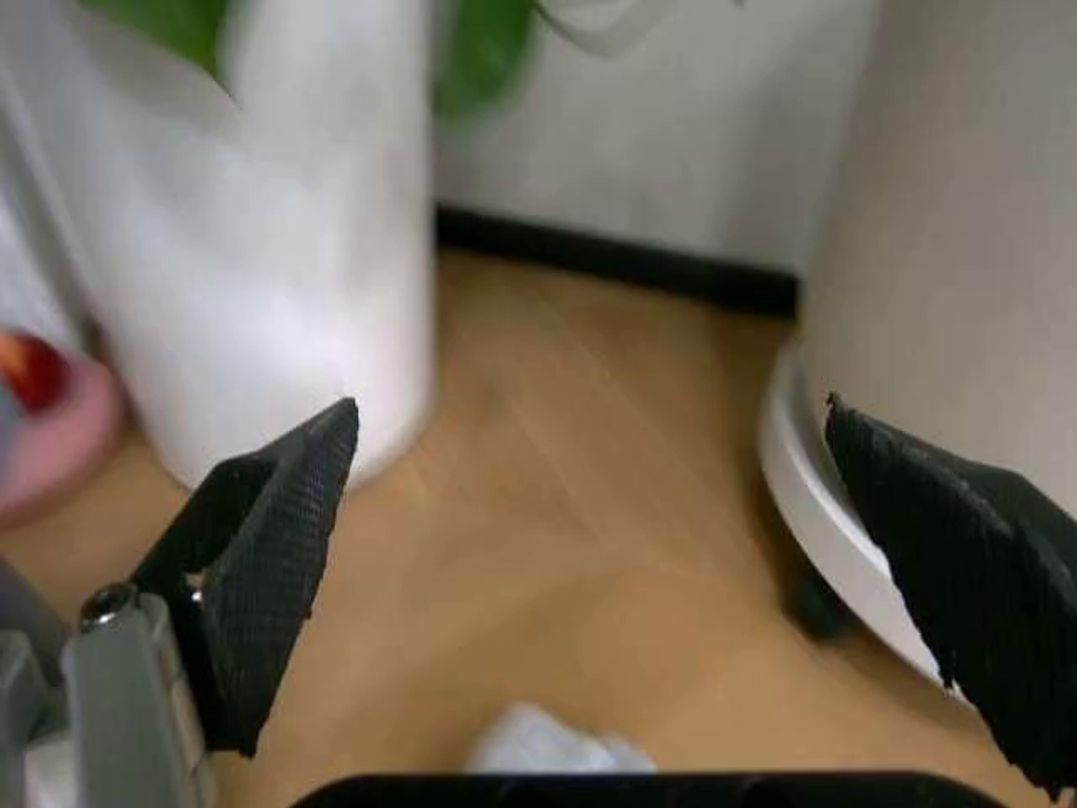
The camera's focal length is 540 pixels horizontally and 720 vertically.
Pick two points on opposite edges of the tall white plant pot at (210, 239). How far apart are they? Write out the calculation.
Actual size ≈ 31.7 cm
Edges: (67, 242), (430, 236)
Size in the image = √((430 − 67)² + (242 − 236)²) = 363 px
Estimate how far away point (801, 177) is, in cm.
77.6
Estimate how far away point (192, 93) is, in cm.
37.1
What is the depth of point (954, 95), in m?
0.35
